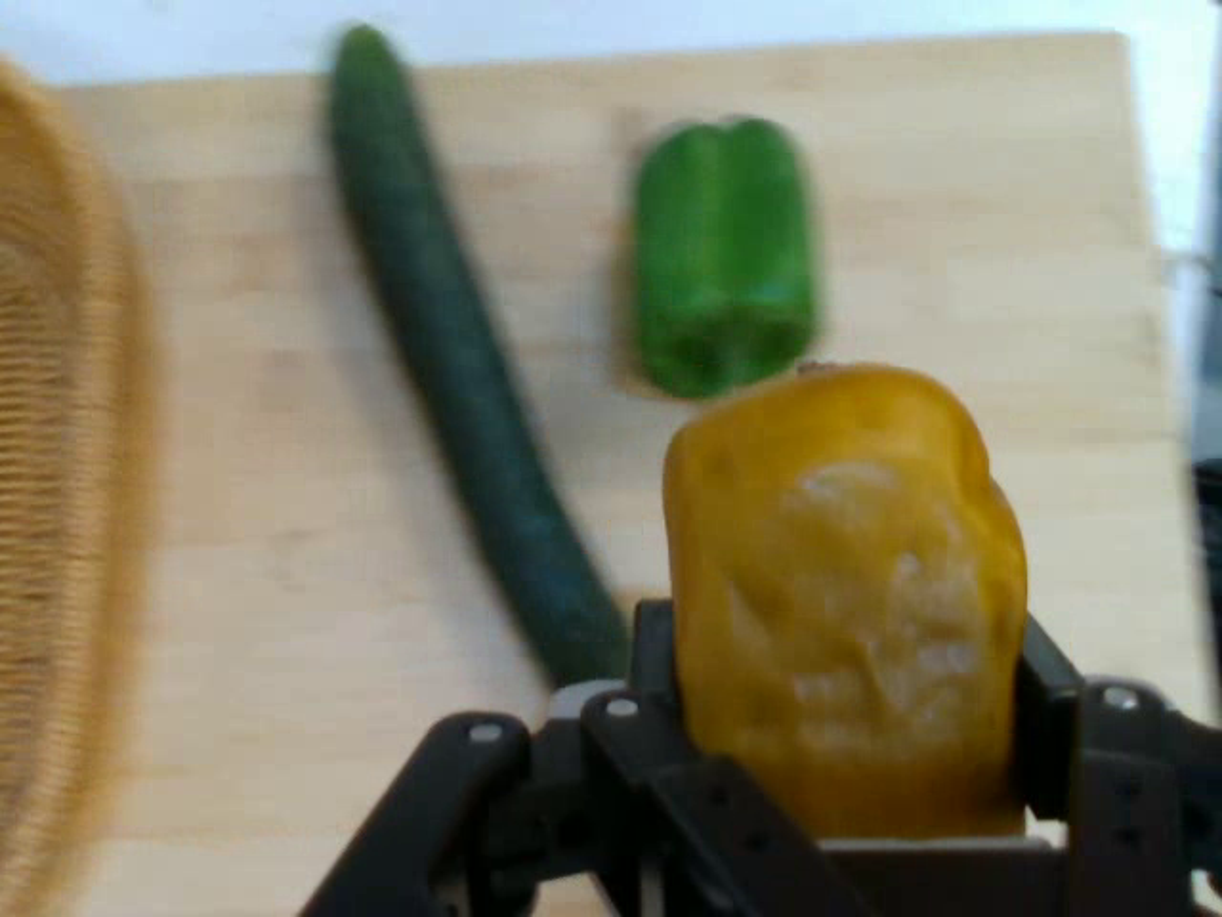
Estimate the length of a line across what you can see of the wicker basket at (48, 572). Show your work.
Real size ≈ 23.4 cm
Opposite edges: (80, 146), (80, 875)
Apparent size = 875 − 146 = 729 px
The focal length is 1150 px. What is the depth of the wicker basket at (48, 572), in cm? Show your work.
Depth = focal length × real size ÷ apparent size = 1150 × 23.4 ÷ 729 = 36.9 cm
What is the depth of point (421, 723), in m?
0.38
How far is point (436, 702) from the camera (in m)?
0.38
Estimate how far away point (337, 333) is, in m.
0.42
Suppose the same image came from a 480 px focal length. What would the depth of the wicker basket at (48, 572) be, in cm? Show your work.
Depth = focal length × real size ÷ apparent size = 480 × 23.4 ÷ 729 = 15.4 cm
